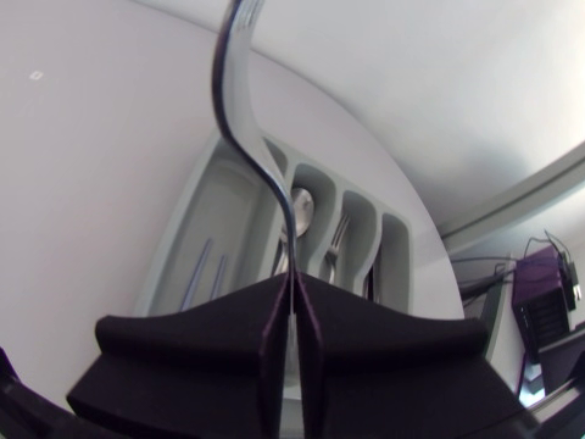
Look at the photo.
the surface at (x=107, y=200) z-depth: 22cm
the surface at (x=422, y=362) z-depth: 4cm
the surface at (x=251, y=98) z-depth: 38cm
the surface at (x=467, y=39) z-depth: 36cm
the surface at (x=179, y=246) z-depth: 24cm
the surface at (x=443, y=307) z-depth: 44cm
the surface at (x=510, y=266) depth from viewpoint: 80cm
line length the surface at (x=179, y=246) to the surface at (x=251, y=98): 25cm
